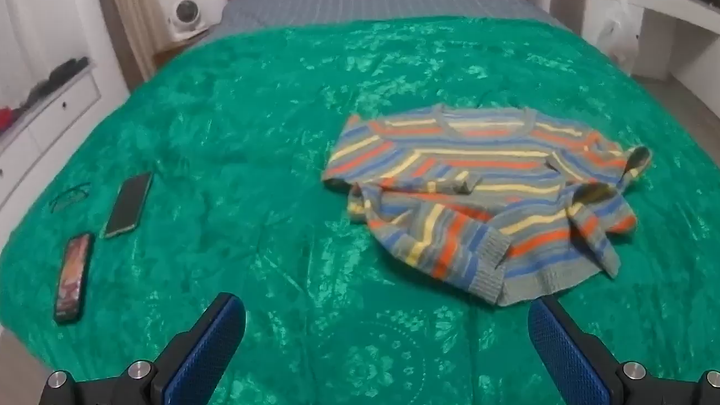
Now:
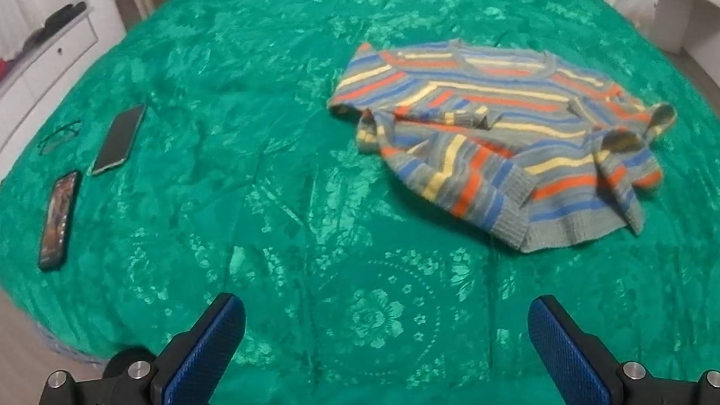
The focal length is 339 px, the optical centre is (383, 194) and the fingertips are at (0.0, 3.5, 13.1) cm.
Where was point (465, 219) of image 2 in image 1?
[444, 280]
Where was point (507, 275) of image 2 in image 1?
[486, 328]
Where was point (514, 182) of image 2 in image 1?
[489, 244]
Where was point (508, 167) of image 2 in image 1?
[483, 230]
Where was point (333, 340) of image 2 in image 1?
[332, 390]
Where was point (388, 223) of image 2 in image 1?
[377, 287]
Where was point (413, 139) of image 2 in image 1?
[398, 209]
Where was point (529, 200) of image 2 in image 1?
[505, 258]
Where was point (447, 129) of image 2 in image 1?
[429, 198]
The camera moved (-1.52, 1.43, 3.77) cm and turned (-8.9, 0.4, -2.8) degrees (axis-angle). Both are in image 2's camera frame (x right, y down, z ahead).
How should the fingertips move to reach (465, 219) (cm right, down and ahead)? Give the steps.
Match in image 1: (444, 280)
Lens distortion: small
Corrected for the turn = (444, 280) rotated by (8.9, -0.4, 2.8) degrees = (437, 228)
Disparity in x = 437 - 465 = -28 px
Pixels from centre = 437 - 383 = 54 px
Depth = (focal length · move right - pixels from centre · move ahead) / disparity = (339 · (-1.52) - 54 · 3.77) / (-28) = (-515.28 - 203.58) / (-28) = -718.86 / (-28) = 25.7 cm
Right of the camera ≈ 6.4 cm
Down from the camera ≈ 1.9 cm
Offset = (right, down, depth) - fingertips = (6.4, 1.9, 25.7) - (0.0, 3.5, 13.1) = (6.4, -1.6, 12.6) cm
Between the fingers? no
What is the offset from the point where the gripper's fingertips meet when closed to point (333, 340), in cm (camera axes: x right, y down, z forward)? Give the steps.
Match in image 1: (332, 390)
Lens distortion: too large to triangulate
Depth ≈ 24.4 cm
Right of the camera ≈ -3.8 cm
Down from the camera ≈ 11.3 cm
Offset = (right, down, depth) - fingertips = (-3.8, 11.3, 24.4) - (0.0, 3.5, 13.1) = (-3.8, 7.8, 11.3) cm
Between the fingers? no
